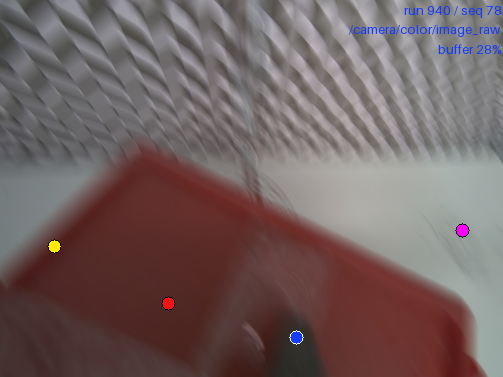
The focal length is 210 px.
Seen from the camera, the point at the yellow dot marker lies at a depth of 11 cm.
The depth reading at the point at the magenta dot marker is 39 cm.
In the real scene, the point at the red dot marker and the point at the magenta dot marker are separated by 56 cm, point to point.
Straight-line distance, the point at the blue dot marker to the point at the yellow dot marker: 11 cm.
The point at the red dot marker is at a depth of 10 cm.
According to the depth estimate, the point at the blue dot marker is 7 cm from the camera.
